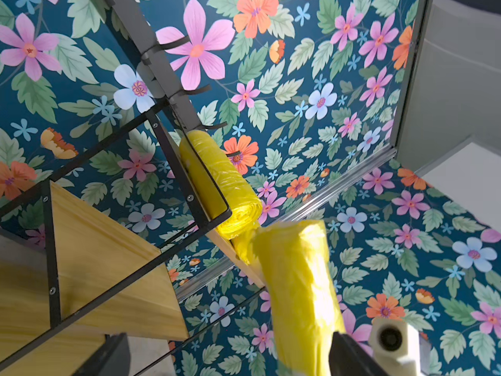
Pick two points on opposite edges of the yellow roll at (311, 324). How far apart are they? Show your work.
Physical span ≈ 4.6 cm
Endpoints: (274, 332), (342, 319)
Span in pixels = √((342 − 274)² + (332 − 319)²) = 69 px
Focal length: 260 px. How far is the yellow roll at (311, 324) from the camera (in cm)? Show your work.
Distance from the camera = focal length × physical span / span in pixels = 260 × 4.6 / 69 = 17.3 cm
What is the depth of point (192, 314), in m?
0.878
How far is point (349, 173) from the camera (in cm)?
91.2
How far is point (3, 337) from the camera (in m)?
0.362
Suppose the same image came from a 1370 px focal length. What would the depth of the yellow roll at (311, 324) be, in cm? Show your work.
Distance from the camera = focal length × physical span / span in pixels = 1370 × 4.6 / 69 = 91.3 cm
